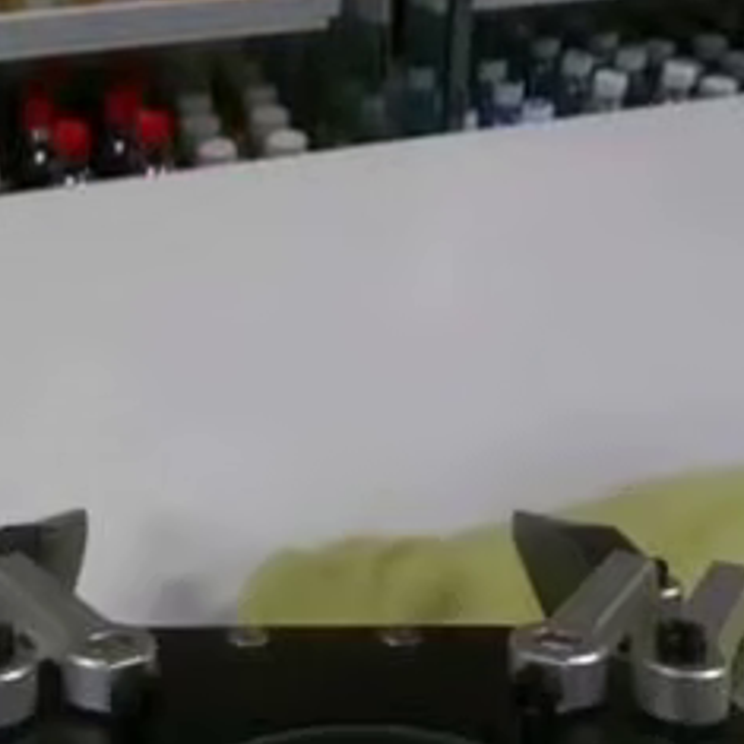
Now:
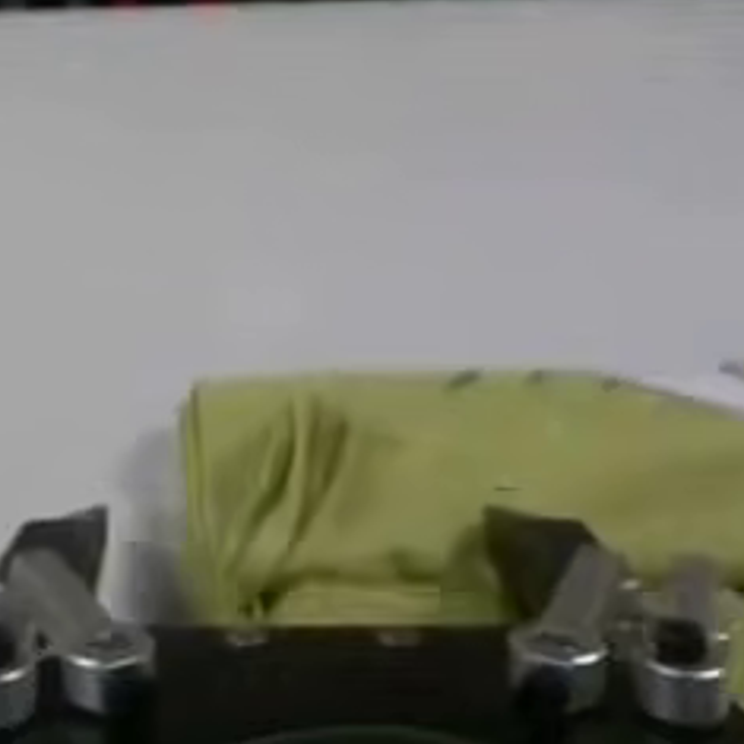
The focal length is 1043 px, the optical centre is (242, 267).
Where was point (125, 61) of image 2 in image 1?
[109, 269]
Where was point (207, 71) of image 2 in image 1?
[224, 274]
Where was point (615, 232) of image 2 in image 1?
out of view
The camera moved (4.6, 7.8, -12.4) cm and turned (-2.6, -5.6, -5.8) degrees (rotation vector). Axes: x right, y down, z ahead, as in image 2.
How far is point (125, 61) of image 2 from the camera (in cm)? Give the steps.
Match in image 1: (109, 269)
Lens distortion: small
With the camera's turn undone = (109, 269) rotated by (2.6, 5.6, 5.8) degrees = (214, 214)
Shift in y = 214 - 61 = 153 px
Pixels from centre = 214 - 267 = -53 px
Depth = (focal length * move down - pixels from centre * move ahead) / shift = (1043 * 7.8 - (-53) * (-12.4)) / 153 = (8135.4 - 657.2) / 153 = 7478.2 / 153 = 48.9 cm
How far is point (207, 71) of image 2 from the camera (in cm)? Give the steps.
Match in image 1: (224, 274)
Lens distortion: small
With the camera's turn undone = (224, 274) rotated by (2.6, 5.6, 5.8) degrees = (328, 230)
Shift in y = 230 - 71 = 159 px
Pixels from centre = 230 - 267 = -37 px
Depth = (focal length * move down - pixels from centre * move ahead) / shift = (1043 * 7.8 - (-37) * (-12.4)) / 159 = (8135.4 - 458.8) / 159 = 7676.6 / 159 = 48.3 cm
